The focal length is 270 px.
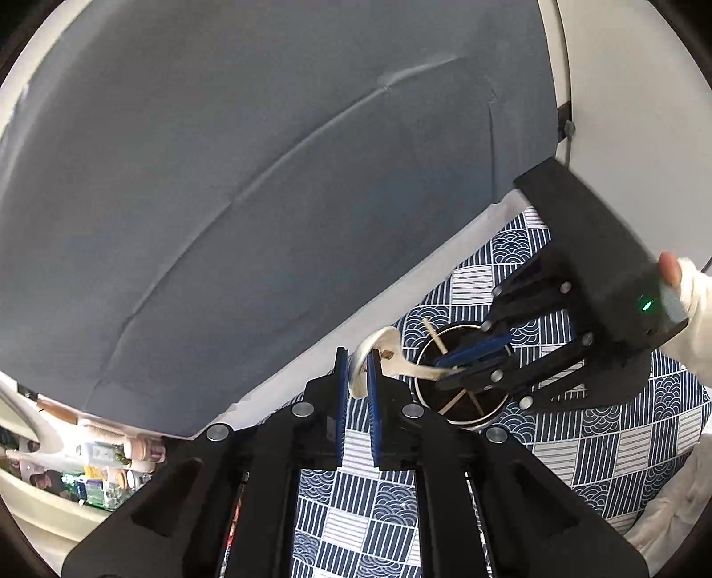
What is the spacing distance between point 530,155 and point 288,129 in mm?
466

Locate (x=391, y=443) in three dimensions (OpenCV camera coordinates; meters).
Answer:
(0.010, 0.044, 0.069)

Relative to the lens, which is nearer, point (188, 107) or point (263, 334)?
point (188, 107)

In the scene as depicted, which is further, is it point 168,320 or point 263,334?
point 263,334

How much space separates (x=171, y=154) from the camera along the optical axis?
0.194 m

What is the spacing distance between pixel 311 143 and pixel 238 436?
272 millimetres

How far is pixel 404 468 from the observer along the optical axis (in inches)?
2.63

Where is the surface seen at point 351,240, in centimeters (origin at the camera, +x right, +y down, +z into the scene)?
(-0.5, -6.8, 37.5)

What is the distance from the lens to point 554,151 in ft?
1.444

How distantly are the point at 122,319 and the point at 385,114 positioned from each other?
42.1 cm

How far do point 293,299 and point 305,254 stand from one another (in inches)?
3.22

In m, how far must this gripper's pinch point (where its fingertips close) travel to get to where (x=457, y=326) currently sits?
0.167

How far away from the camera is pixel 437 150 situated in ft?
1.077

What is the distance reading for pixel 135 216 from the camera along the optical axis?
0.210 meters

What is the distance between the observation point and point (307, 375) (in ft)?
1.623

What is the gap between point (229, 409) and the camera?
53.5cm

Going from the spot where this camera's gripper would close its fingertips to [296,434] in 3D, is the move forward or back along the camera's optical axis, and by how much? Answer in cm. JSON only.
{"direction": "back", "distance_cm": 5.9}

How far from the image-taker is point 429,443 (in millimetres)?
64

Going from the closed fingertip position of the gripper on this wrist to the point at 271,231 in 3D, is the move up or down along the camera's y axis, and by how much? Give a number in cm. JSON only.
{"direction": "up", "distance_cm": 10.3}

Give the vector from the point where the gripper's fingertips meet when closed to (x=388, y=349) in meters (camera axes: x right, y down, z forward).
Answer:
(0.017, -0.004, 0.008)

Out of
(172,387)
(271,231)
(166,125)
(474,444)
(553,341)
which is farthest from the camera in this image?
(172,387)

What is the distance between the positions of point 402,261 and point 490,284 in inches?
6.22

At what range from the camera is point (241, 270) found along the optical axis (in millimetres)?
322

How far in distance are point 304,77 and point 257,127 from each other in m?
0.068

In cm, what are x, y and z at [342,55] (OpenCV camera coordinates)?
(-1.3, -23.4, 19.9)

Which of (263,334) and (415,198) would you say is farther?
(263,334)

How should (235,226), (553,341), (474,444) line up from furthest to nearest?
(553,341) > (235,226) > (474,444)
